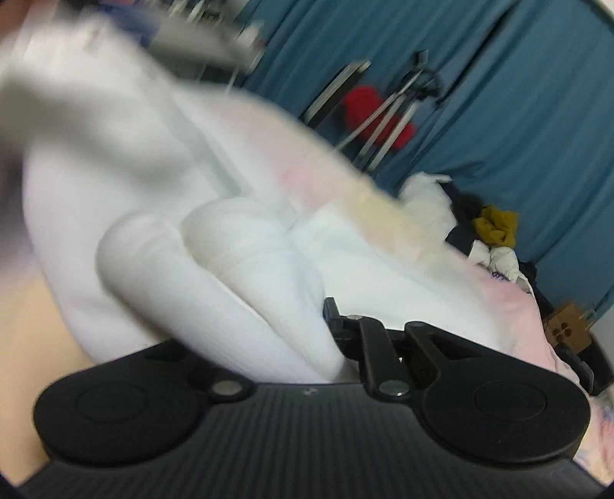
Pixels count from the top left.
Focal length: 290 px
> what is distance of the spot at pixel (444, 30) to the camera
roughly 116.1 cm
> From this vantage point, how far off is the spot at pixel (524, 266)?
roughly 106.1 cm
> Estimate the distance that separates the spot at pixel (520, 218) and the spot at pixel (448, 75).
roughly 87.3 cm
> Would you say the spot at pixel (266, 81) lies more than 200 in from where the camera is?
no
